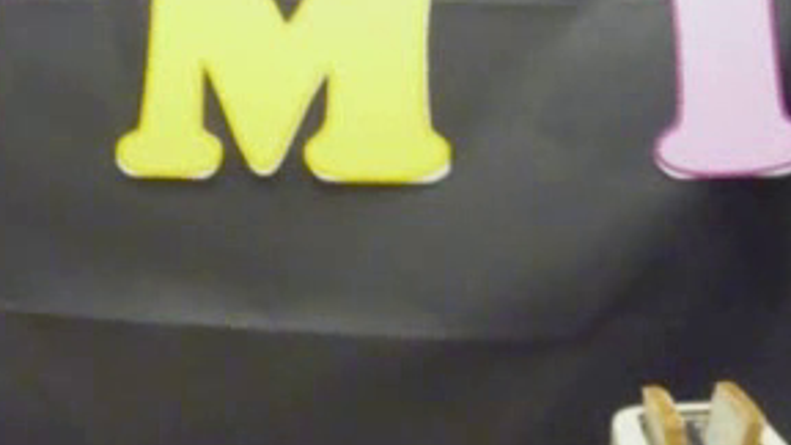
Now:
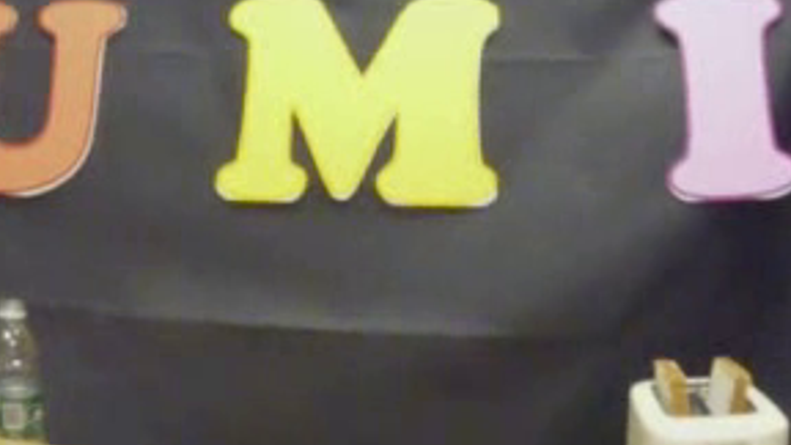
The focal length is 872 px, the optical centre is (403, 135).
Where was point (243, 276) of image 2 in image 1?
[152, 265]
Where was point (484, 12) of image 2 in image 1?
out of view
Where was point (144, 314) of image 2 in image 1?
[42, 311]
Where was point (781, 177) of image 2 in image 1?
[790, 150]
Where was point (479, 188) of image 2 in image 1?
[427, 159]
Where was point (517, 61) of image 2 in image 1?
[473, 6]
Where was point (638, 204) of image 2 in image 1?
[618, 179]
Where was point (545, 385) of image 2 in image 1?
[507, 395]
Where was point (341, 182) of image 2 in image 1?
[264, 153]
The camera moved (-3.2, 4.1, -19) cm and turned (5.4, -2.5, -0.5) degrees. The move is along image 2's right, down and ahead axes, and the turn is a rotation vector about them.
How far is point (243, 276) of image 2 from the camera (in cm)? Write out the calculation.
In image 1: (152, 265)
Lens distortion: too large to triangulate
Estimated depth ≈ 108.0 cm
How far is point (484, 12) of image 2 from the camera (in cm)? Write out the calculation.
In image 1: out of view, so can't triangulate
Estimated depth ≈ 112.6 cm
